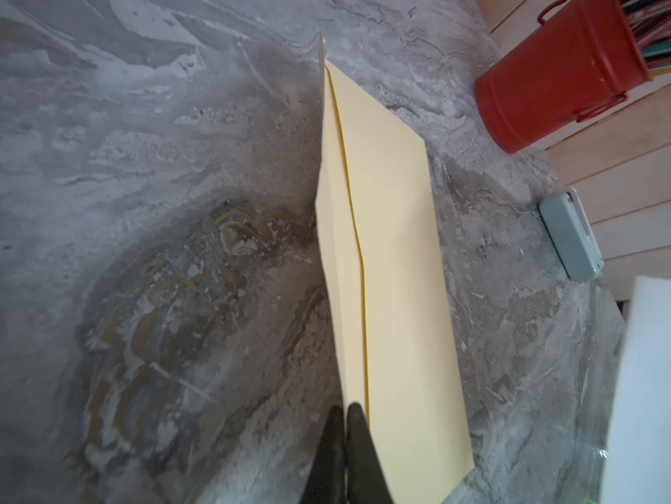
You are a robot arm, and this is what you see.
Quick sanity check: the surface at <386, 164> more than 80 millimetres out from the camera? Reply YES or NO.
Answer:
YES
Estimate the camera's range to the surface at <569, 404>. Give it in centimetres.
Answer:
25.7 centimetres, roughly.
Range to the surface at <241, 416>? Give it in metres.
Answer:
0.114 metres from the camera.
